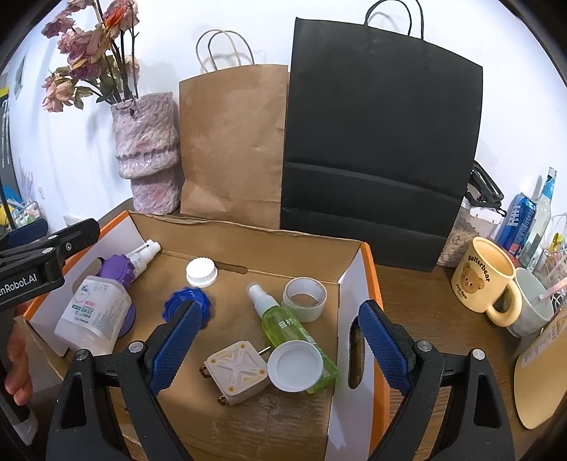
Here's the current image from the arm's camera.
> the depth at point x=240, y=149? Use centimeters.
30.0 centimeters.
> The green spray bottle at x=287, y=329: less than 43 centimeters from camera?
Yes.
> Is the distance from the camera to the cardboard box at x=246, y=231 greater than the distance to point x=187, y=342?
Yes.
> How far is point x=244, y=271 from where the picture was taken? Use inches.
10.7 inches.
